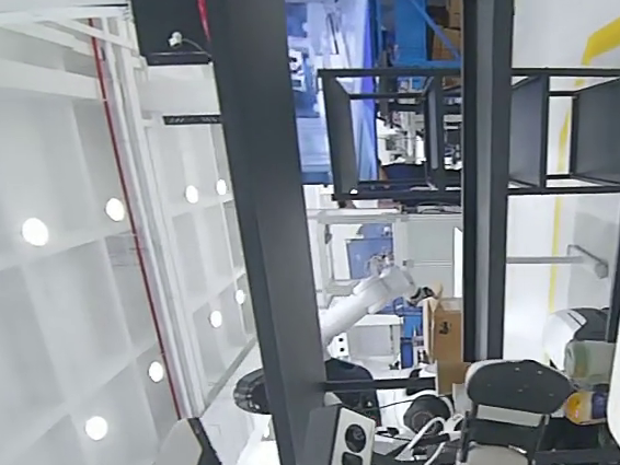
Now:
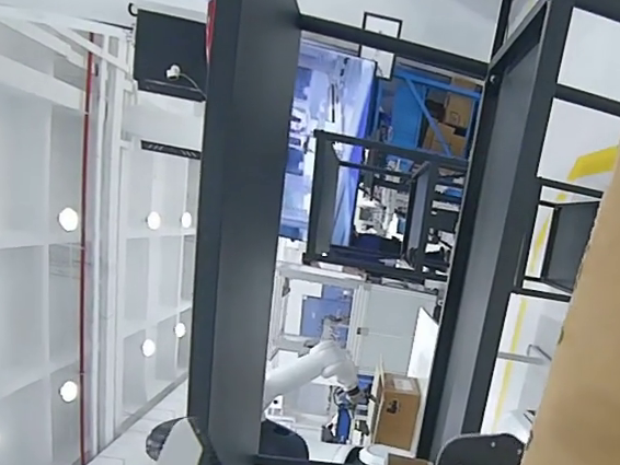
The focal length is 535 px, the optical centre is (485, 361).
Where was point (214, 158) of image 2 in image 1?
[232, 121]
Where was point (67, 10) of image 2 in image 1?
[62, 1]
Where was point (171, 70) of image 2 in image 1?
[173, 38]
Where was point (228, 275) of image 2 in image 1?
[267, 221]
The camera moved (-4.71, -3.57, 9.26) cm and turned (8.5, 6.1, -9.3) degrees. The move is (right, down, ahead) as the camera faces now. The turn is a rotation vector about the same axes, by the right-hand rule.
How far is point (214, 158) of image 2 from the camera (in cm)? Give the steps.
Match in image 1: (232, 121)
Lens distortion: too large to triangulate
Depth by eye ≈ 54.7 cm
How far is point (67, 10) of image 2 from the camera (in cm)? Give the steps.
Match in image 1: (62, 1)
Lens distortion: too large to triangulate
Depth by eye ≈ 264.5 cm
